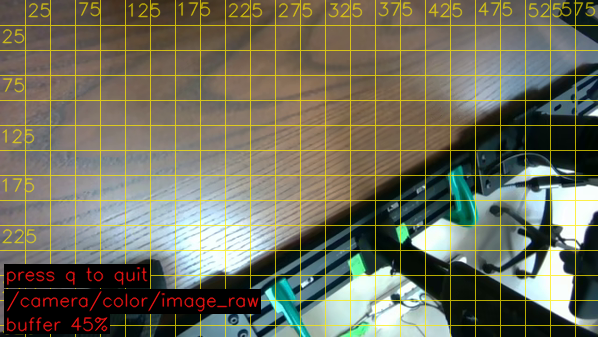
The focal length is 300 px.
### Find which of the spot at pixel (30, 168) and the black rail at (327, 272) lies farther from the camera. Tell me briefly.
The black rail at (327, 272) sits farther back.

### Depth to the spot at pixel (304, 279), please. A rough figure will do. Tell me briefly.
Roughly 12 inches.

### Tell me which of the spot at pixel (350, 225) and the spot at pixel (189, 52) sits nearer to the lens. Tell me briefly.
It looks like the spot at pixel (189, 52) is nearer.

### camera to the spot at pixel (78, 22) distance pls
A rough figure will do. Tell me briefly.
8 inches from the camera.

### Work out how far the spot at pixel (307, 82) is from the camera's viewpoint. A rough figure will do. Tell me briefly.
I'd estimate 11 inches.

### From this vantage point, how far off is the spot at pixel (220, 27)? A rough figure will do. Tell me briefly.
Somewhere near 9 inches.

